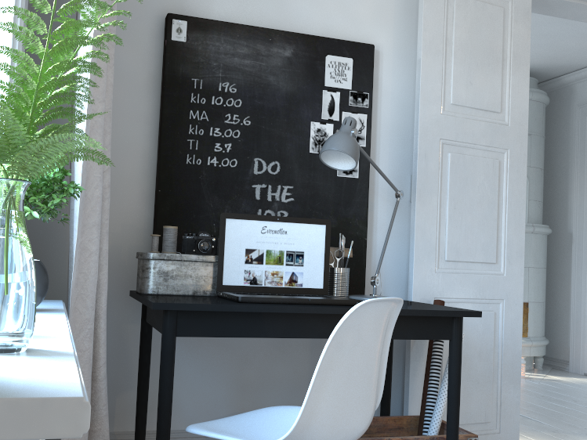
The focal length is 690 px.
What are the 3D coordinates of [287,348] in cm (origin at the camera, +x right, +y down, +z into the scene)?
(-3, 57, 305)

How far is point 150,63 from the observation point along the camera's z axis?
114 inches

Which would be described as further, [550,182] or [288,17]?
[550,182]

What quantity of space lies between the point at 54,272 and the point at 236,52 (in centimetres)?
118

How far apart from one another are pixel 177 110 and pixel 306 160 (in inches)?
23.5

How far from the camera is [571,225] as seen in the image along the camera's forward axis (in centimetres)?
666

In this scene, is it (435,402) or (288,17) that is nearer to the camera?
(435,402)

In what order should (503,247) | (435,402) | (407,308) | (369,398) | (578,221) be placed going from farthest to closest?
(578,221)
(503,247)
(435,402)
(407,308)
(369,398)

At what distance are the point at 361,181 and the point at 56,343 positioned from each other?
215 cm

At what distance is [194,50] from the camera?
2.90 metres

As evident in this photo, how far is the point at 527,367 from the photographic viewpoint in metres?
6.43

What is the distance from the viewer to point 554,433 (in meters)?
3.97

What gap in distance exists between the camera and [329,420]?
67.1 inches

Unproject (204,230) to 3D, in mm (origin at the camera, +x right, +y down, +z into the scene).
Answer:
(-369, 44, 2884)

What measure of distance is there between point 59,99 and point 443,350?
96.8 inches

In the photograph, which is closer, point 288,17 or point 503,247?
point 288,17

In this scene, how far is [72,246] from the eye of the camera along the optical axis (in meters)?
2.28

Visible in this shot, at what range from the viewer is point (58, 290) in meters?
2.74

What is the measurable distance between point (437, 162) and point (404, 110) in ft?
1.04

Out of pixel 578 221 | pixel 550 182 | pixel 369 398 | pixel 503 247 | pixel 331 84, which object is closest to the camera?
pixel 369 398

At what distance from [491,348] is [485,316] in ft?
0.50

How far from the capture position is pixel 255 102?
2984 millimetres

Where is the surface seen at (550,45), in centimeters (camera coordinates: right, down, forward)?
(216, -147, 590)
